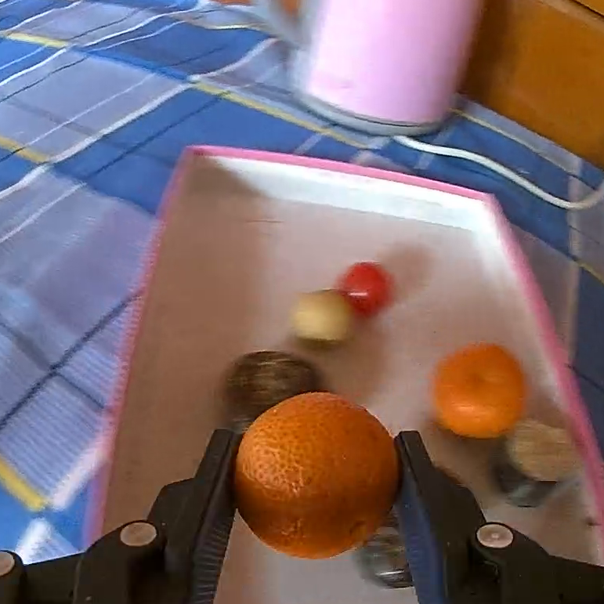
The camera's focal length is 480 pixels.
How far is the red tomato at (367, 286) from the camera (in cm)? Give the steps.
True span ≈ 2.5 cm
Edge pixels: (351, 265), (382, 307)
Apparent span = √((382 - 351)² + (307 - 265)²) = 52 px
Depth = focal length × true span / apparent span = 480 × 2.5 / 52 = 23.1 cm
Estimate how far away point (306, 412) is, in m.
0.103
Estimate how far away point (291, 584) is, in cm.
15.1
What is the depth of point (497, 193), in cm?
35.1
